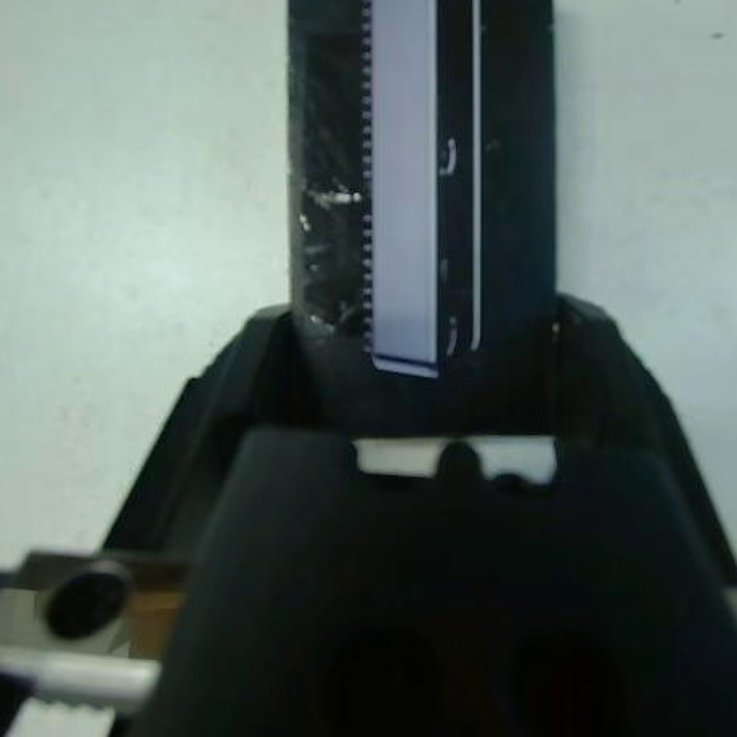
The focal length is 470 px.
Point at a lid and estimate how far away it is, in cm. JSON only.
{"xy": [418, 161], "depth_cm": 9.7}
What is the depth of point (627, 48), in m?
0.126
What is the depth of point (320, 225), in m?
0.100
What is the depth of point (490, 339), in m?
0.099
